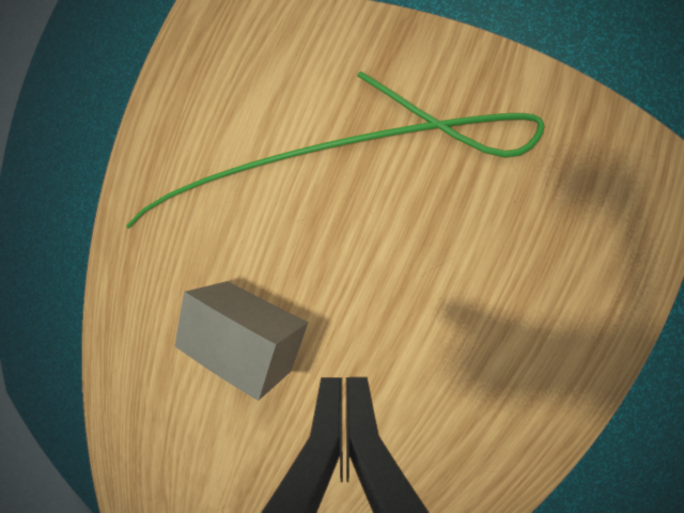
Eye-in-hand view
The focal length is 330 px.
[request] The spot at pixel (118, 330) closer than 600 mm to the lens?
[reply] yes
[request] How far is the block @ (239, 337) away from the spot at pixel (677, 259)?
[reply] 298 mm
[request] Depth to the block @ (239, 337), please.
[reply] 183 mm
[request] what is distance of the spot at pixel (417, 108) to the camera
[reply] 186 mm
